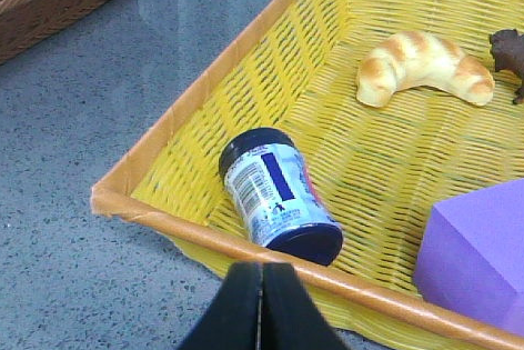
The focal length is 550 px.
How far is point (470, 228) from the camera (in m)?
0.26
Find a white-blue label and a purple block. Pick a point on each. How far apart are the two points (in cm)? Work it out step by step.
White-blue label: pixel (278, 196), depth ~ 26.6 cm
Purple block: pixel (513, 253), depth ~ 24.4 cm
Difference across the image ~ 10.6 cm
Depth difference = 26.6 - 24.4 = 2.2 cm
Distance = sqrt(difference across the image**2 + depth difference**2) = sqrt(10.6**2 + 2.2**2) = 10.8 cm
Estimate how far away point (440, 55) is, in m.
0.44
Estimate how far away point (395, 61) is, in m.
0.43
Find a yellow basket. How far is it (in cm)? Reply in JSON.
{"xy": [253, 246], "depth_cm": 21.9}
